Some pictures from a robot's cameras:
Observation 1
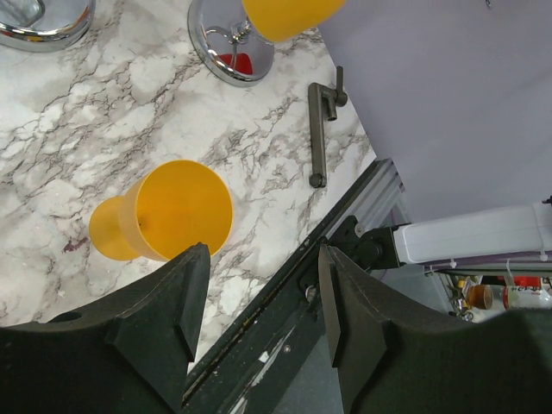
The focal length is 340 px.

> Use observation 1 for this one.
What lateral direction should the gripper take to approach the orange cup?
left
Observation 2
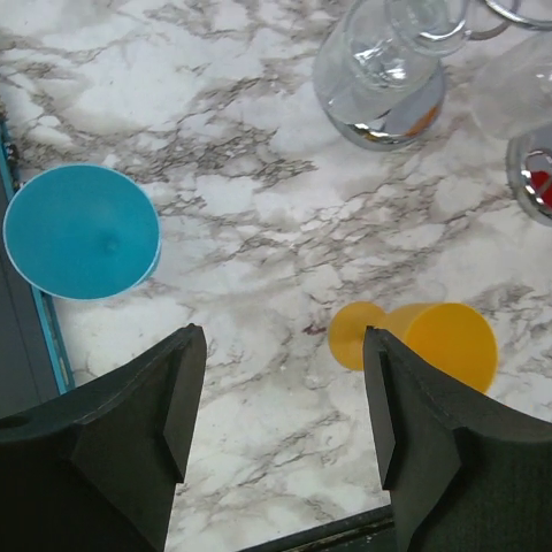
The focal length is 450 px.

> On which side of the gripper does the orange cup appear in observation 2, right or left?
right
